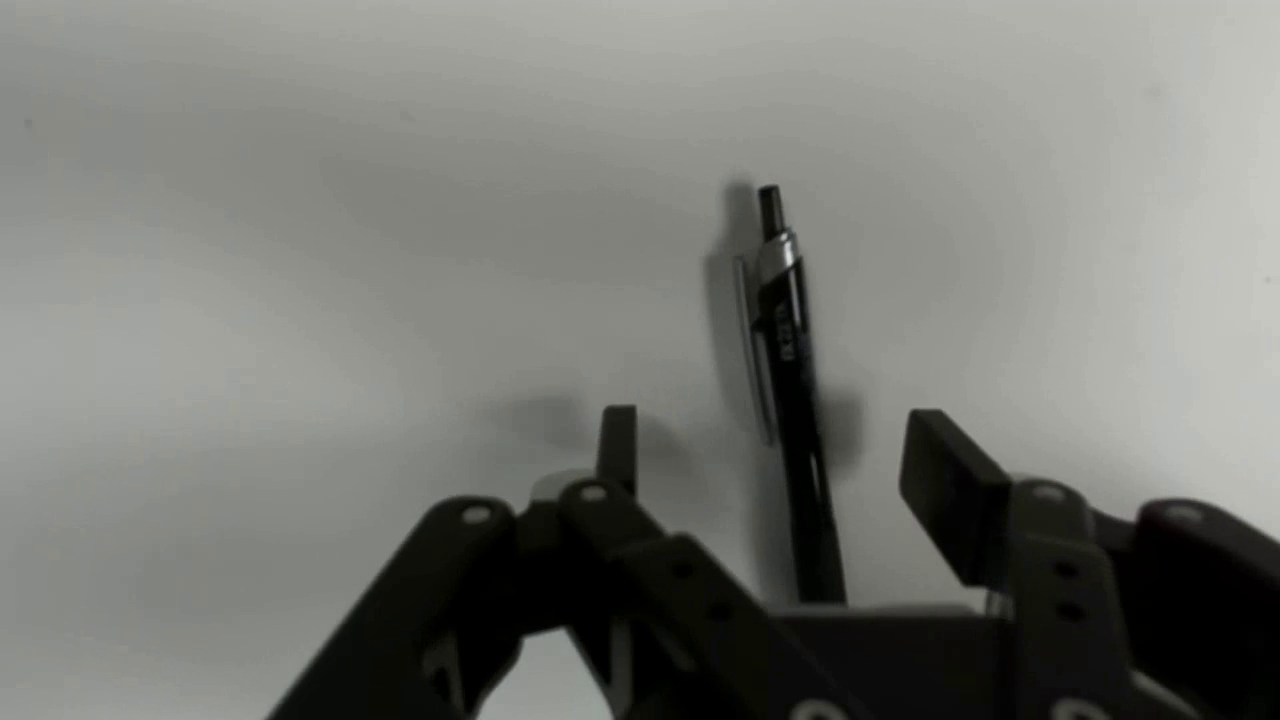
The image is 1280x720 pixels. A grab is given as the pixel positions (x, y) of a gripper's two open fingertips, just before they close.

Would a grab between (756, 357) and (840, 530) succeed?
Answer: No

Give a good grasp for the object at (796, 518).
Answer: [[732, 424], [858, 407]]

